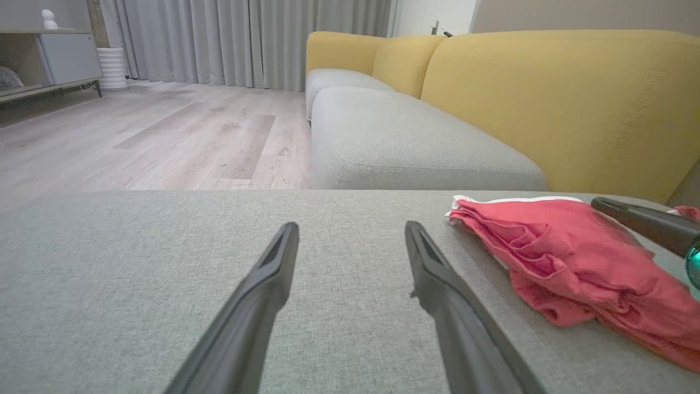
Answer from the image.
Q: Nearer to camera: the curtains located at <246, 39>, or the pale wooden floor located at <136, 137>? Reply in plain English.
A: The pale wooden floor is closer.
Q: Looking at this photo, what's the depth of the yellow backrest located at <547, 98>, in meters? Round it. Reply in plain English.
A: Close to 0.7 m.
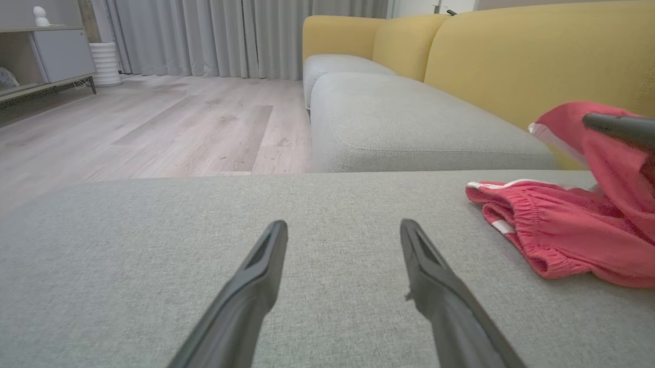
Q: Nearer to camera: the garment located at <556, 234>, or pixel <160, 77>? Reply in plain English.
A: The garment located at <556, 234> is closer.
Q: Looking at this photo, what's the depth of pixel <184, 97>, in meters? Round it. Reply in plain English.
A: Close to 2.4 m.
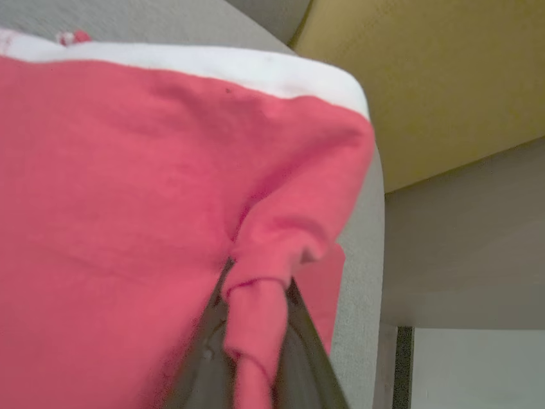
Q: Nearer to camera: pixel <238, 5>, or pixel <470, 176>? Reply in plain English.
A: Pixel <238, 5> is closer.
Q: Looking at this photo, what's the depth of pixel <492, 67>, in meters? Round it. Reply in plain English.
A: Close to 0.4 m.
